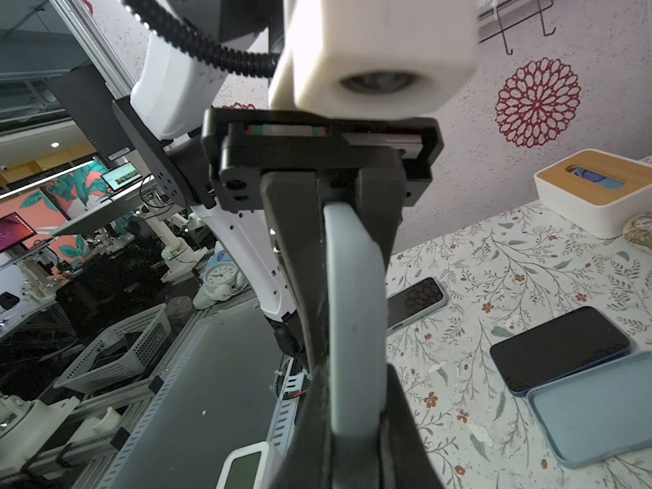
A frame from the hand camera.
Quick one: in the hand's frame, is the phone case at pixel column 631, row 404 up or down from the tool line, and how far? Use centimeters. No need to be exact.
down 22
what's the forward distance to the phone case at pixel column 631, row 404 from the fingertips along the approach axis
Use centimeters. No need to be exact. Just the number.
13
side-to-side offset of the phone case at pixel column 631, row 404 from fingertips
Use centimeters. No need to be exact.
right 28
